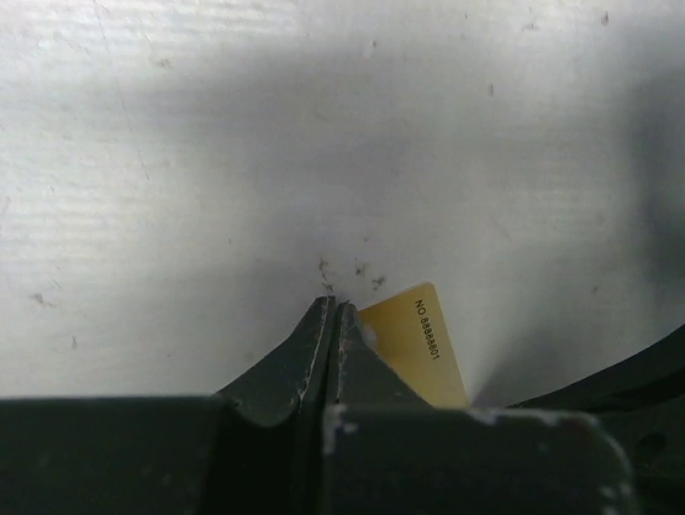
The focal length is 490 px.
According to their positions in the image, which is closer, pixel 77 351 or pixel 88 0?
pixel 88 0

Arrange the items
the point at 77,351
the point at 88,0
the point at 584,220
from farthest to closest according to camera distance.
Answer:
the point at 584,220, the point at 77,351, the point at 88,0

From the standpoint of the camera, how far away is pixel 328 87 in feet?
0.424

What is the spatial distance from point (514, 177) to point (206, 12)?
99 mm

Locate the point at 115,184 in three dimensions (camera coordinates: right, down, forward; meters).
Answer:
(-0.059, -0.019, 0.126)

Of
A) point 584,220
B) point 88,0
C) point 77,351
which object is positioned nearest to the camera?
point 88,0

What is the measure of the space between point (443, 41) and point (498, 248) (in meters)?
0.066

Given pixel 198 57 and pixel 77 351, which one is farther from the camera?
pixel 77 351

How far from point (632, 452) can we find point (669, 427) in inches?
0.45

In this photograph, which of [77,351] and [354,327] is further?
[77,351]

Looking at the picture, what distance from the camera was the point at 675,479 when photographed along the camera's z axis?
102mm

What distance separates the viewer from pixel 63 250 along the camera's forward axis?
0.129 m

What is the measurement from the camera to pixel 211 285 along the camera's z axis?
0.142 metres

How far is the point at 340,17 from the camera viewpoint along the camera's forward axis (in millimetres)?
124

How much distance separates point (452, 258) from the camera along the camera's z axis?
0.156 metres

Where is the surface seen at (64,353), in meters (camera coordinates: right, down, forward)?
(-0.080, 0.028, 0.140)

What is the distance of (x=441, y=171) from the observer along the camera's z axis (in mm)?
144

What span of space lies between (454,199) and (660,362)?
2.80 inches

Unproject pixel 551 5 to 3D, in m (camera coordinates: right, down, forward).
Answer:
(0.059, -0.071, 0.134)

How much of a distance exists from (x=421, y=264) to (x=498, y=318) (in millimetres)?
37

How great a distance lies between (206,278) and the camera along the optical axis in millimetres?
141

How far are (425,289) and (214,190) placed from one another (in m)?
0.073

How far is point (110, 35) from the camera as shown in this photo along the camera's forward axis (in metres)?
0.115
